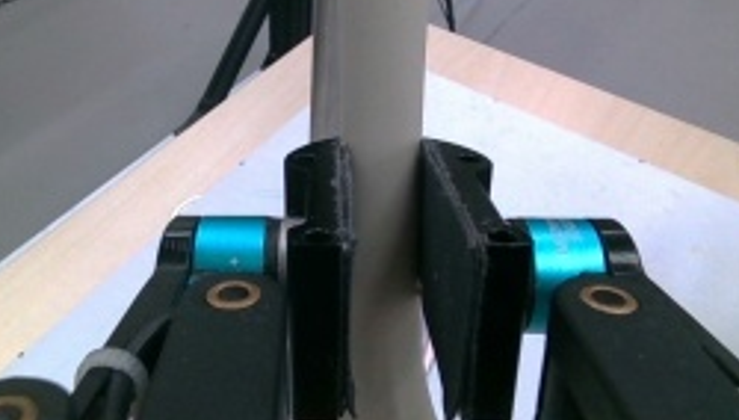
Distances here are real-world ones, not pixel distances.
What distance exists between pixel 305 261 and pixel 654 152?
0.55m

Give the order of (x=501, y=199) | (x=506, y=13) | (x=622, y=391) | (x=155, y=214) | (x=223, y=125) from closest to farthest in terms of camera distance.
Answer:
(x=622, y=391) < (x=155, y=214) < (x=501, y=199) < (x=223, y=125) < (x=506, y=13)

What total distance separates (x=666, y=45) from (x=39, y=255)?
190.1 cm

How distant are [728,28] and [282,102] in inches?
75.30

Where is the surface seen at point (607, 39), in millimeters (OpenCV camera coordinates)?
(690, -498, 1895)

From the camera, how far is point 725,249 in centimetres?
48.1

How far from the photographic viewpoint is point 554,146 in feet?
1.77

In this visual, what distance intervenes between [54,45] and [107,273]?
144.4 centimetres

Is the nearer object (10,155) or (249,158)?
(249,158)

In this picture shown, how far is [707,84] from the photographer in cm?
178.6

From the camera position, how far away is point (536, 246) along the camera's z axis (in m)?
0.08

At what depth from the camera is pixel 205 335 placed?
62 millimetres

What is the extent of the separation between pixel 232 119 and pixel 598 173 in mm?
301

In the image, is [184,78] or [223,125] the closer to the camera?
[223,125]

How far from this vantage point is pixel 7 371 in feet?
1.18

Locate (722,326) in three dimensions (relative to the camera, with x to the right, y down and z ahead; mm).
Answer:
(225, 74, 434)

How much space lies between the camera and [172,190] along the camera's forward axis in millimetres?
469

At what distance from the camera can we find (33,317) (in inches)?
15.11

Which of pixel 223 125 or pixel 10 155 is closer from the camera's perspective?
pixel 223 125

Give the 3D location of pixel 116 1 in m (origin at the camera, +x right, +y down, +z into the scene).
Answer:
(-0.735, -0.606, 1.776)

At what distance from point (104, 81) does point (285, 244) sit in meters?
1.62

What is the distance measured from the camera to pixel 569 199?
1.634 feet

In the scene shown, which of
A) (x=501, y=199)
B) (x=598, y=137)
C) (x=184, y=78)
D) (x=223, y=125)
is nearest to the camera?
(x=501, y=199)
